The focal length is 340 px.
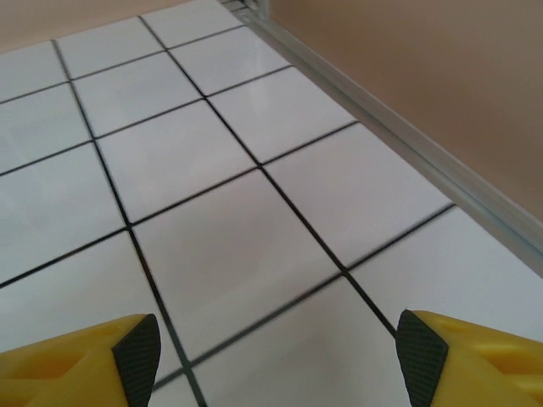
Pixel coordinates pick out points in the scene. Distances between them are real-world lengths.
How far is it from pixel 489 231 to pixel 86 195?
273 mm

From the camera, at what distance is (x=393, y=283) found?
0.19 meters

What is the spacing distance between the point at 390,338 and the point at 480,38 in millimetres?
213

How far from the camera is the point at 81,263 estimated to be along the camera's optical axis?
0.675 ft

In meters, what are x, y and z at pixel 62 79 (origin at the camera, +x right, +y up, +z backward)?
(-0.206, 0.126, -0.328)

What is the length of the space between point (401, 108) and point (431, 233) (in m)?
0.14

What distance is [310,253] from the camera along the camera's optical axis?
0.672ft

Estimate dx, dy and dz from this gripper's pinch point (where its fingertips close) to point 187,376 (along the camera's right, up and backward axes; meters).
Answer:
(-0.044, -0.050, -0.073)

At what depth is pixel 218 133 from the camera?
0.27 meters

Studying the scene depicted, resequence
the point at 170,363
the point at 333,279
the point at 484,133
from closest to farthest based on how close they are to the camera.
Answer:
the point at 170,363 < the point at 333,279 < the point at 484,133

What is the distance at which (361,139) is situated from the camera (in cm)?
26.4

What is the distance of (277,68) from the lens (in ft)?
1.07

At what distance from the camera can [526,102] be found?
0.22 m

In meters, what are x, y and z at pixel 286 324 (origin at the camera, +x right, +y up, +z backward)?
(0.008, -0.063, -0.180)

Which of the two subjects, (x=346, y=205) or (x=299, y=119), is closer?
(x=346, y=205)

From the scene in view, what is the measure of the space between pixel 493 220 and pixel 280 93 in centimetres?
19.6

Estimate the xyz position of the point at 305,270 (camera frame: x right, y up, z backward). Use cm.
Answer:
(2.0, -3.8, -19.8)

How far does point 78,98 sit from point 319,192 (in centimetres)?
24.3

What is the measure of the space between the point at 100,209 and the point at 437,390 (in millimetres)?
224

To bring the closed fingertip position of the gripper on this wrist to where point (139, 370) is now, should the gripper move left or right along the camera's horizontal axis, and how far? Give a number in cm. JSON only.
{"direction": "left", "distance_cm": 3.4}

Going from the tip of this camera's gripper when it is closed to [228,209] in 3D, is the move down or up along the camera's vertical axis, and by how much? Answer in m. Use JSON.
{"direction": "up", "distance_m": 0.033}

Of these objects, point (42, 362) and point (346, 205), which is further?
point (346, 205)

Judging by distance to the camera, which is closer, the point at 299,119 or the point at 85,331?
the point at 85,331

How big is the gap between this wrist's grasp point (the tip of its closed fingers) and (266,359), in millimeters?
88

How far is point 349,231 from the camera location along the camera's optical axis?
21.4cm

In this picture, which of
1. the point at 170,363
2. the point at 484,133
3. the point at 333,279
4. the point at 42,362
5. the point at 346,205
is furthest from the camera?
the point at 484,133

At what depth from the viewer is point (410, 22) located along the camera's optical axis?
0.897 ft
